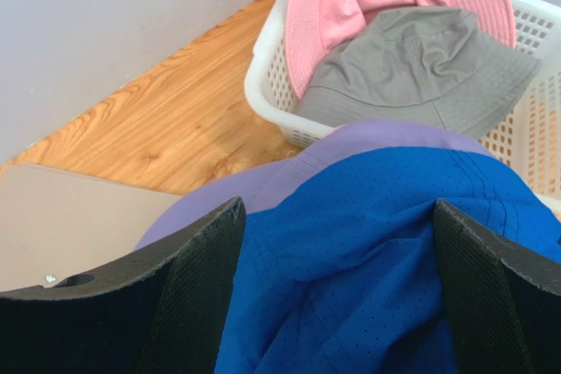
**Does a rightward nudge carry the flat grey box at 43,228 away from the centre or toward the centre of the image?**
toward the centre

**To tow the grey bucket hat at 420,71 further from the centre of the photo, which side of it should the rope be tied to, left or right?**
right

